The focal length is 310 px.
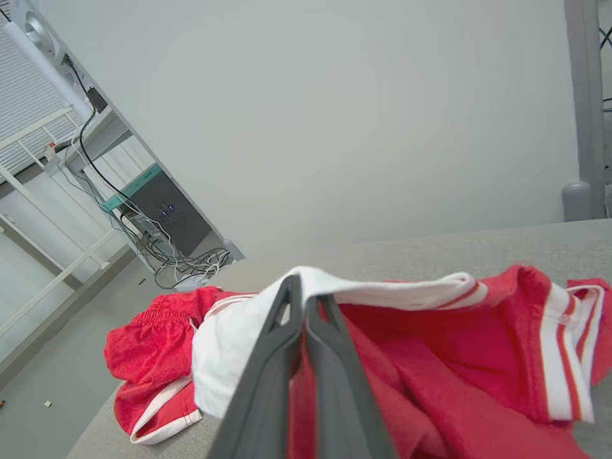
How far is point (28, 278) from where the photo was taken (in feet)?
6.46

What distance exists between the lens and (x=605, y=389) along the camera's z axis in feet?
0.65

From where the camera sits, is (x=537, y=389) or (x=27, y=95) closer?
(x=537, y=389)

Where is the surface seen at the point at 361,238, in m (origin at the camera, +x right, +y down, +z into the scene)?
(0.138, 0.024, 0.788)

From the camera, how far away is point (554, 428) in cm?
18.1

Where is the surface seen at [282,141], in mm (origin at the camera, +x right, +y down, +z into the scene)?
(-53, -196, 702)

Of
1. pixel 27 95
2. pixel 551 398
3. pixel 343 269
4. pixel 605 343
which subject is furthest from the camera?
pixel 27 95

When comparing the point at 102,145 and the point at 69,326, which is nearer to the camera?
the point at 102,145

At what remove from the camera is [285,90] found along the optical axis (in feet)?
2.02

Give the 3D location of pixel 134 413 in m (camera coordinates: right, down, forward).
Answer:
(-0.211, 0.227, 0.379)

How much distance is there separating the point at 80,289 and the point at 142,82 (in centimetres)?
200.4

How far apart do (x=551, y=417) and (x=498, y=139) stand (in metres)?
0.44

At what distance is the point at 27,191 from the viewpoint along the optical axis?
6.189 feet

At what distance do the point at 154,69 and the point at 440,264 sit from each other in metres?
0.75

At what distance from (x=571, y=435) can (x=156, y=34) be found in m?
0.86

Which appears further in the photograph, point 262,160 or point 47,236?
point 47,236

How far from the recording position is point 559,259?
299mm

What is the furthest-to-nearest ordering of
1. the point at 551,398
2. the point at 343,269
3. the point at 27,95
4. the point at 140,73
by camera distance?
the point at 27,95
the point at 140,73
the point at 343,269
the point at 551,398

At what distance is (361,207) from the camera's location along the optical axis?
0.72 meters

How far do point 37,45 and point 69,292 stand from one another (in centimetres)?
181.8

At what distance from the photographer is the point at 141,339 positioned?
1.339ft

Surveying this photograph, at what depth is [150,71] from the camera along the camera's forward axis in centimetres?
73.0

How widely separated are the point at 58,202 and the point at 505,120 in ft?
8.32
